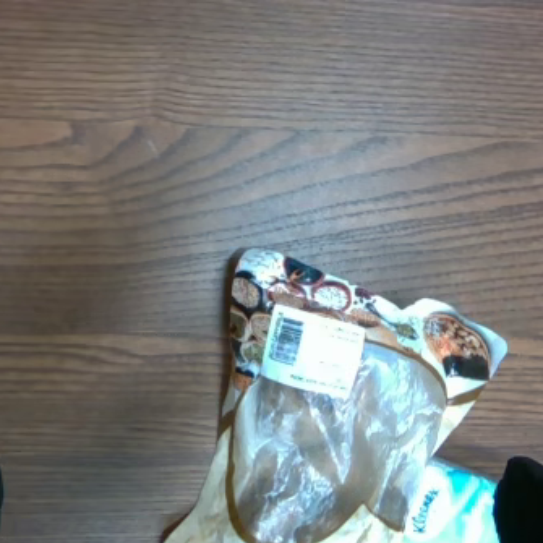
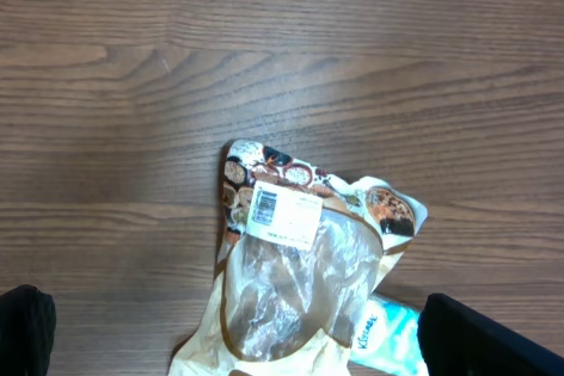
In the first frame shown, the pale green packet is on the right.
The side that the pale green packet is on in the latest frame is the right.
